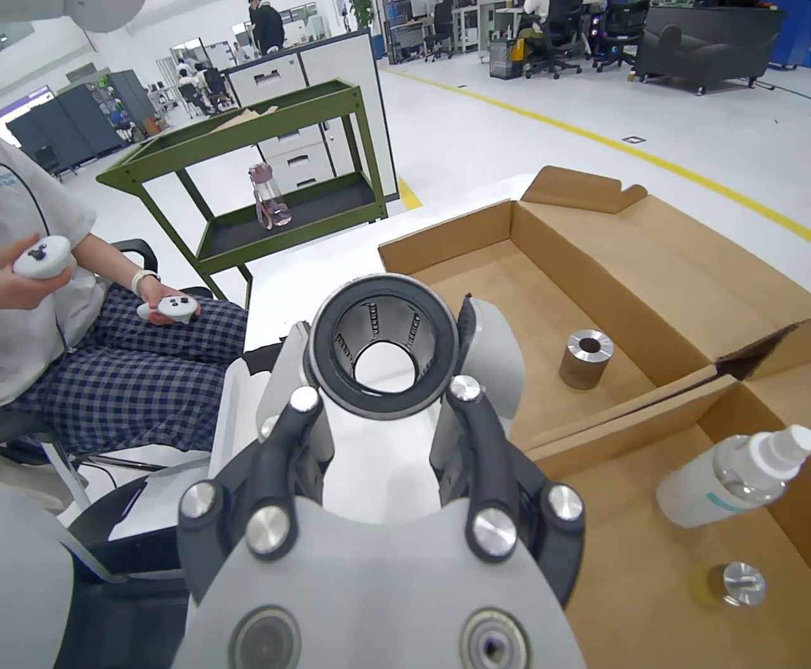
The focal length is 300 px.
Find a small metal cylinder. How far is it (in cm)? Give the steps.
Location: (586, 358)
Edge pixels: (577, 389), (595, 329)
Size in the image = √((595 − 577)² + (389 − 329)²) = 63 px
Actual size ≈ 6.1 cm
Depth = focal length × actual size ÷ size in the image = 300 × 6.1 ÷ 63 = 29.0 cm
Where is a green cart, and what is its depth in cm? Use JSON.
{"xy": [245, 133], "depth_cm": 77.1}
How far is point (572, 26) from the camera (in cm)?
327.4
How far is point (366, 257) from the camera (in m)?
0.544
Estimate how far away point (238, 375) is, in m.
0.304
